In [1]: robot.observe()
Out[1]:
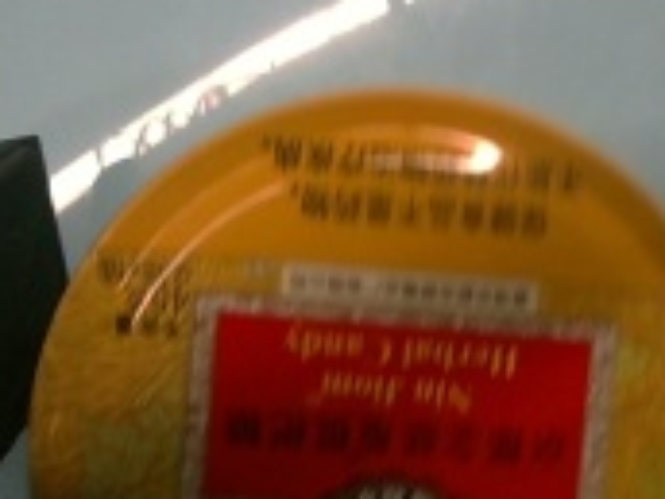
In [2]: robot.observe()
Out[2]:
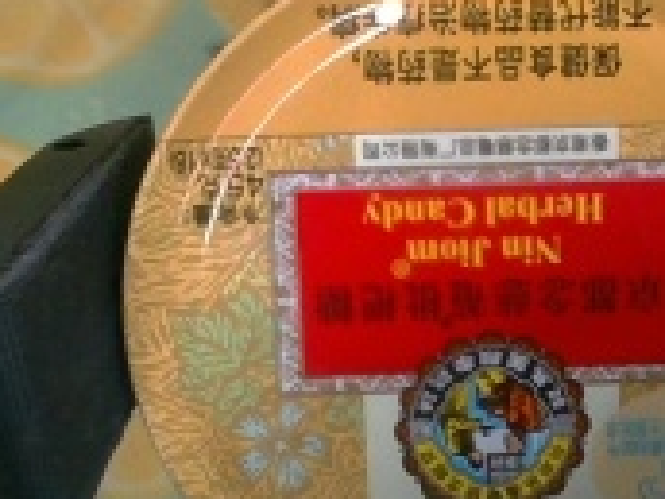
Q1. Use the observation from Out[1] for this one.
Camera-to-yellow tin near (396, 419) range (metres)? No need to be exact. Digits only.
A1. 0.08

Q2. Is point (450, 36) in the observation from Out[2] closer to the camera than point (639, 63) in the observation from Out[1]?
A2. yes

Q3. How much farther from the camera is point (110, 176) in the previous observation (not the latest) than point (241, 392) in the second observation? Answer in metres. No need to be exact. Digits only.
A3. 0.03

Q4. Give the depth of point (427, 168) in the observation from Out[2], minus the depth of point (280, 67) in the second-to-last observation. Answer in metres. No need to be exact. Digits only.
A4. -0.03

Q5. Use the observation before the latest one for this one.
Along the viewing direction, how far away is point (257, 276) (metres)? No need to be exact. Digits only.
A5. 0.08

